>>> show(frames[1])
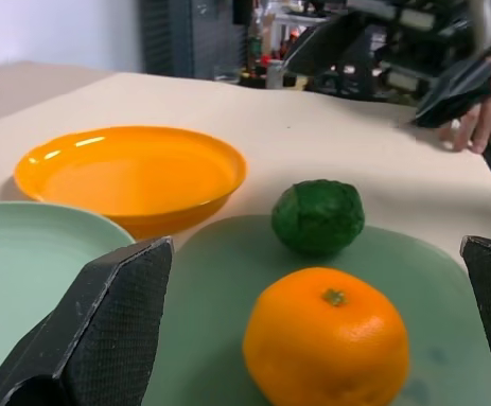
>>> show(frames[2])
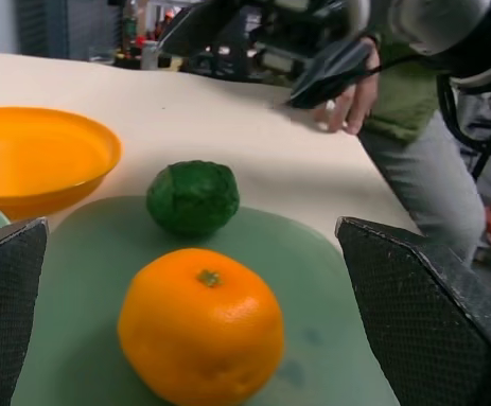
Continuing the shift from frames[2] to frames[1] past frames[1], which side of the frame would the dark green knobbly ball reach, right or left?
Right.
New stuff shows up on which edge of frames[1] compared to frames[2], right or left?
Left.
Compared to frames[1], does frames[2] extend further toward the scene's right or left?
Right.
